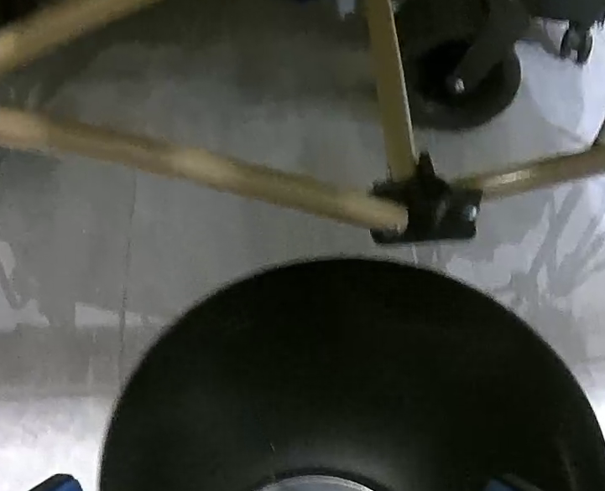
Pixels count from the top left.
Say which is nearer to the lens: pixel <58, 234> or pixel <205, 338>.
Pixel <205, 338> is closer to the camera.
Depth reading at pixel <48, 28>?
Its depth is about 0.193 meters.
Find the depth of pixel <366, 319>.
I'd estimate 0.329 meters.
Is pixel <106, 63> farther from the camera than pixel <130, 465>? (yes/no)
Yes
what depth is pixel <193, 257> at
Its depth is about 0.652 meters.
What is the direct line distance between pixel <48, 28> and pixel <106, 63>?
Roughly 0.745 meters.
